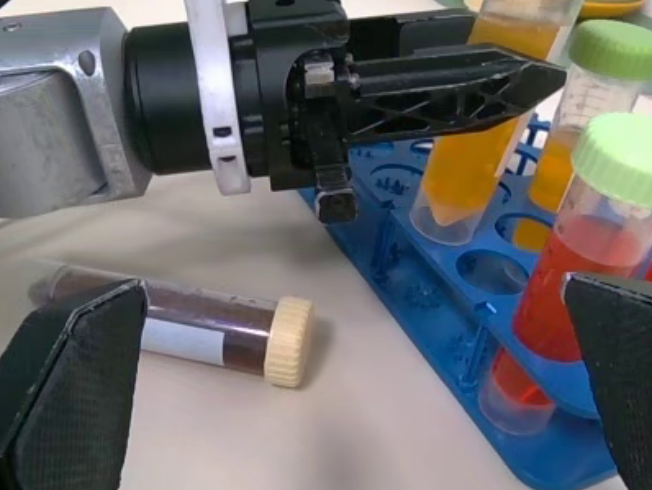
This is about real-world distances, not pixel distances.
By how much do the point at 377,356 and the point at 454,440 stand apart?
47 millimetres

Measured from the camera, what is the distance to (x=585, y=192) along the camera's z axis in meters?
0.173

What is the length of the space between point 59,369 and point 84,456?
1.1 cm

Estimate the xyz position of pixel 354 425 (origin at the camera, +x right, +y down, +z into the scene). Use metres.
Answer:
(0.010, 0.065, 0.230)

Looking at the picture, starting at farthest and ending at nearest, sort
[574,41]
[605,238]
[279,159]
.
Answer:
1. [574,41]
2. [279,159]
3. [605,238]

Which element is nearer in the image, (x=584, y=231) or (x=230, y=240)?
(x=584, y=231)

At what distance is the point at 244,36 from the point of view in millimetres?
198

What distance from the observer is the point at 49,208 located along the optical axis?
7.98 inches

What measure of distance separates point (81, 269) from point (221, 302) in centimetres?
6.4

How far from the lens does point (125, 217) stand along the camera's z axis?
1.038 ft

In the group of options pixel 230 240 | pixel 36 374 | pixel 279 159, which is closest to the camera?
pixel 36 374

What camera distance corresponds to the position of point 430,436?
9.06 inches

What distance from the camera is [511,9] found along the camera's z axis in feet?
0.673

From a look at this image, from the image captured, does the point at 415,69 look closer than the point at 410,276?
Yes

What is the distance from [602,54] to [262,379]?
170 millimetres

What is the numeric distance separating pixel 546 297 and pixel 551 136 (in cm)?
9.8

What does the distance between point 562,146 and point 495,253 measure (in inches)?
2.11

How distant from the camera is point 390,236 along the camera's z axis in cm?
27.9

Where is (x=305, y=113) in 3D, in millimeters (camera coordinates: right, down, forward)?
(-6, -39, 196)

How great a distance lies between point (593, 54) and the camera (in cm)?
24.1

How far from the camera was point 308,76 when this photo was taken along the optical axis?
0.619ft

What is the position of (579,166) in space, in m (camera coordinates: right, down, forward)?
(0.066, -0.020, 0.172)

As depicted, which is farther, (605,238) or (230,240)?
(230,240)
